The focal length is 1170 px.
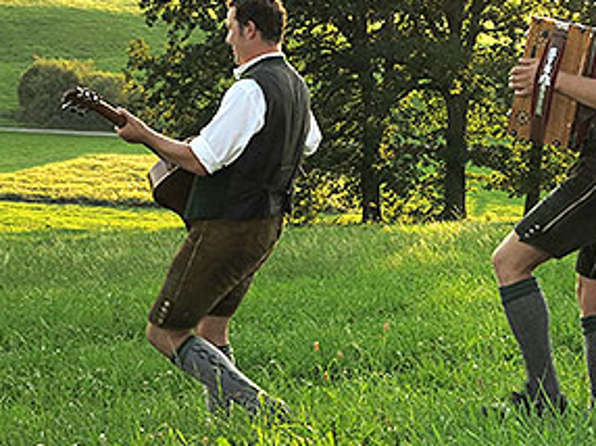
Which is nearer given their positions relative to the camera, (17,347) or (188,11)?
(17,347)

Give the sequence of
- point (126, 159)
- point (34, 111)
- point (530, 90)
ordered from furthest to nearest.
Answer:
point (34, 111)
point (126, 159)
point (530, 90)

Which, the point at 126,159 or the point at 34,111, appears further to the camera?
the point at 34,111

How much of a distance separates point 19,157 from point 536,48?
4943cm

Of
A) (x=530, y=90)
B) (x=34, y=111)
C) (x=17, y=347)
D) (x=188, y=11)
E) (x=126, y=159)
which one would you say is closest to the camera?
(x=530, y=90)

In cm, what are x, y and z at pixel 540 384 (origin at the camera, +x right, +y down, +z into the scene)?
(117, 78, 561)

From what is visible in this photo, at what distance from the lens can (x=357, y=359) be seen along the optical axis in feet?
25.8

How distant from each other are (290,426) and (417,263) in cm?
655

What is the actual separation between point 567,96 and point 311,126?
4.89 ft

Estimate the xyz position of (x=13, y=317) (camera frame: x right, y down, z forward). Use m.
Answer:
(-2.31, 0.77, 9.86)

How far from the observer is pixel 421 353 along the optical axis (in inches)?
309

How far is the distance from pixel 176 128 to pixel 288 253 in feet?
50.9

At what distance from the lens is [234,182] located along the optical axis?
19.0 feet

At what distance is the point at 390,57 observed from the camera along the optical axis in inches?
1002

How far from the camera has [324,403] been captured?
6253 millimetres

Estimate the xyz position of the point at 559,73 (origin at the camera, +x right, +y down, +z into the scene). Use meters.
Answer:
(1.20, -0.68, 5.25)

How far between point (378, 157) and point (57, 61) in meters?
45.4

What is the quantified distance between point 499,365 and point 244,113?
8.63 feet

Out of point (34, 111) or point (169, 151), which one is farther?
point (34, 111)

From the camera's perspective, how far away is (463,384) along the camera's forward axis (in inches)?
267

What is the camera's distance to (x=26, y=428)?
621cm

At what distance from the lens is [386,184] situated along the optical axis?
27.6 m

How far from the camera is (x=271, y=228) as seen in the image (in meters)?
5.91
